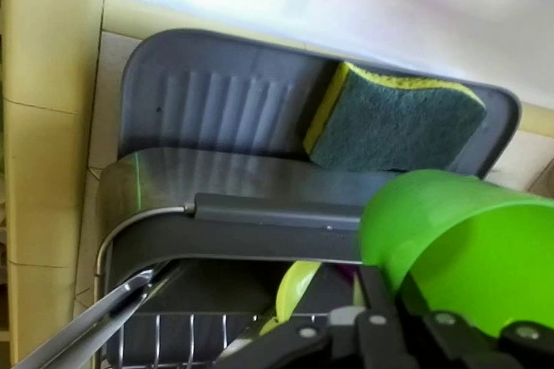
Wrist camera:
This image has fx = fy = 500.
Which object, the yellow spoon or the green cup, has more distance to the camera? yellow spoon
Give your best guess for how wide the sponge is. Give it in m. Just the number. 0.069
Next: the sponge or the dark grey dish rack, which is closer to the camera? dark grey dish rack
